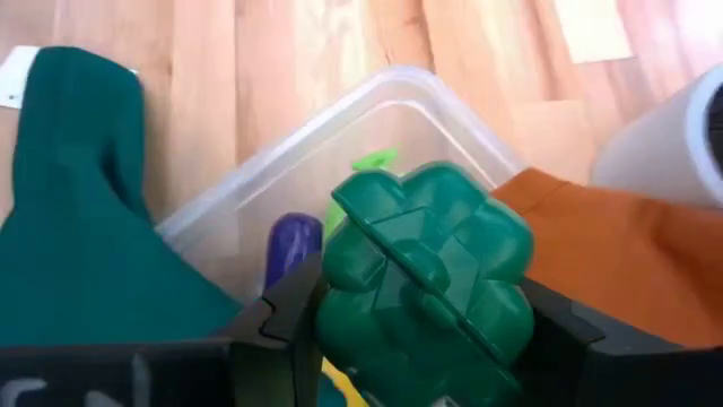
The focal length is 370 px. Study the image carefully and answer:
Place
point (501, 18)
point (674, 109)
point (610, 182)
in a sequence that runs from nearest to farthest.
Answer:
point (674, 109), point (610, 182), point (501, 18)

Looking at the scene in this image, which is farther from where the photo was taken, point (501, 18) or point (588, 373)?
point (501, 18)

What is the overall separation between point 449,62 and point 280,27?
0.125 meters

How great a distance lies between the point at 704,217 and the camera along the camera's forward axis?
0.148 metres

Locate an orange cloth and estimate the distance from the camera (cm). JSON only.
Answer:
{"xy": [611, 249], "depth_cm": 14.4}

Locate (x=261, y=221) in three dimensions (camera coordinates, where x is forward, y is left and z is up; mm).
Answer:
(232, 63, -8)

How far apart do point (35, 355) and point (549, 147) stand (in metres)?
0.261

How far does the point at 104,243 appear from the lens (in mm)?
154

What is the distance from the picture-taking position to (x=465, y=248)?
0.067 m

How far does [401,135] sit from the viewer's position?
0.243 meters

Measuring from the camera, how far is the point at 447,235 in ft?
0.222

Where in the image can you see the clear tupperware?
[394, 84]

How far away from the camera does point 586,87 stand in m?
0.248

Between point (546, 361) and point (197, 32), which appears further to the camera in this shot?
point (197, 32)

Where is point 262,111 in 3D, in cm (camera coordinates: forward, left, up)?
(25.1, 6.8, 6.6)

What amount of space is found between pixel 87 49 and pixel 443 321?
0.330m

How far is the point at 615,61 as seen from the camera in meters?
0.252

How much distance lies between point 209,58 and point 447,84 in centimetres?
17.2

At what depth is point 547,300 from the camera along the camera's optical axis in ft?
0.249
